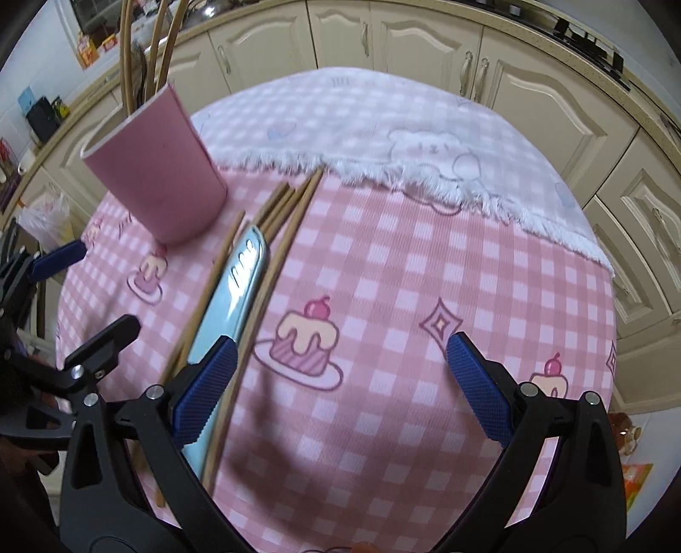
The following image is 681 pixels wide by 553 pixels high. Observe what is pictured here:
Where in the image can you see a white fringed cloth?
(383,141)

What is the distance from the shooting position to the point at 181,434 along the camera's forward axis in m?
0.057

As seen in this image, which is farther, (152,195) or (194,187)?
(194,187)

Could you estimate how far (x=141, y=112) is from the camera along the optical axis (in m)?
0.097

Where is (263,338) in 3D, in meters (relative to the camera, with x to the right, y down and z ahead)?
(-0.047, 0.045, 0.145)

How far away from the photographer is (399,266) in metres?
0.157

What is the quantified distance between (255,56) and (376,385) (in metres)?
1.207

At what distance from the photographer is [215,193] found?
182 millimetres

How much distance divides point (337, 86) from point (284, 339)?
0.278 m

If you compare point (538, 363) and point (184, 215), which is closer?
point (538, 363)

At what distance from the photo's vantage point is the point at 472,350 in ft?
0.301

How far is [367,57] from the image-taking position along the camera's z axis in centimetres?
73.3

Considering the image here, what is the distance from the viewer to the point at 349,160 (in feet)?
0.645

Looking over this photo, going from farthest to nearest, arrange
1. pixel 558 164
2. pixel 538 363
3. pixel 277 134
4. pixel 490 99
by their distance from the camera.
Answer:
pixel 490 99 → pixel 558 164 → pixel 277 134 → pixel 538 363

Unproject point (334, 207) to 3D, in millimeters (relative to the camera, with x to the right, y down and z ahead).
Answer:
(-6, -38, 182)

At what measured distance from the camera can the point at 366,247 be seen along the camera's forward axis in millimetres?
166

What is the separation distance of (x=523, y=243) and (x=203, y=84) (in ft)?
3.798

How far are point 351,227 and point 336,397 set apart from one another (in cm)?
10.7
